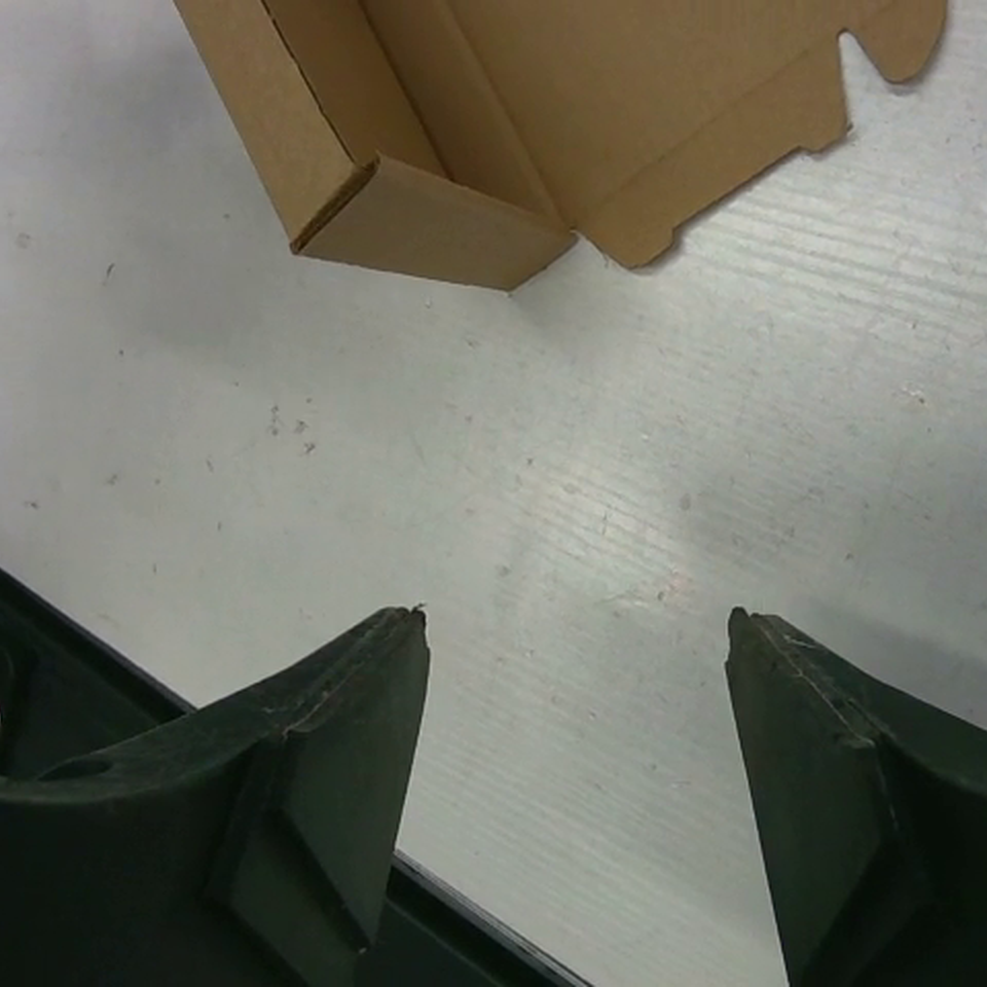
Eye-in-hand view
**In this picture, the box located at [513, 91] is left of the gripper or right?
A. left
B. right**
A

**how far do the fingers have to go forward to get to the box
A. 23.2 centimeters
B. 14.8 centimeters**
B

